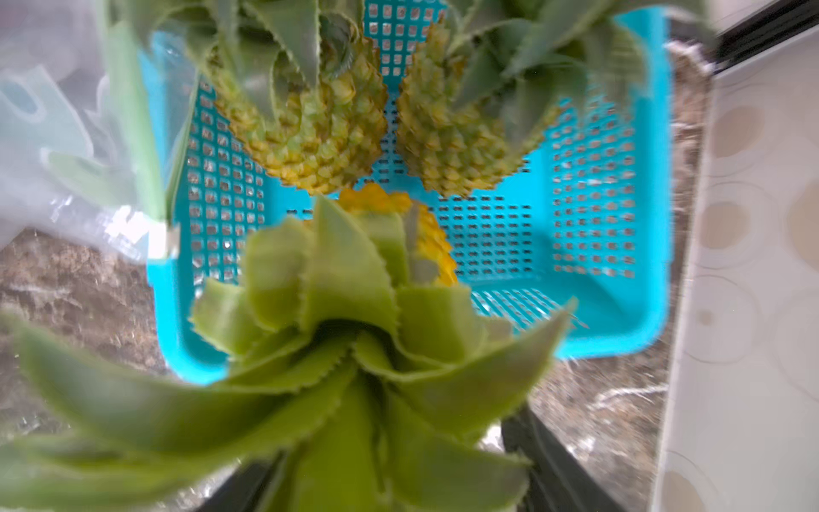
Q: lateral offset of the turquoise perforated plastic basket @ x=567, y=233 from the end effector's fingertips.
Estimate: 15.8 cm to the right.

Along the approach axis only, how far from the fingertips to the turquoise perforated plastic basket?
That'd be 20.6 cm.

